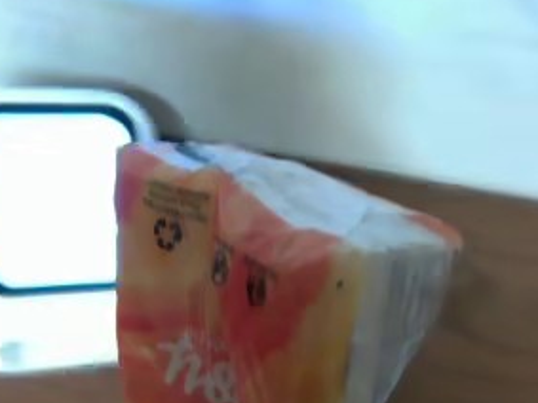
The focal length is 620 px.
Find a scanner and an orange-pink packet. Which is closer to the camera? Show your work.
Scanner: at (42, 217), depth ≈ 27.4 cm
Orange-pink packet: at (270, 293), depth ≈ 7.4 cm
Depths: 7.4 < 27.4
Closer to the camera: orange-pink packet
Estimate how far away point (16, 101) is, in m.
0.27
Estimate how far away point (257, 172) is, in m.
0.10
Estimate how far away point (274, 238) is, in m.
0.08
